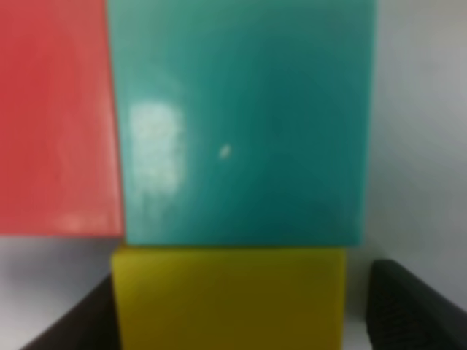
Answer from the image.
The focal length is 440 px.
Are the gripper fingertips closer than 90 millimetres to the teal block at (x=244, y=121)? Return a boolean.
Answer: True
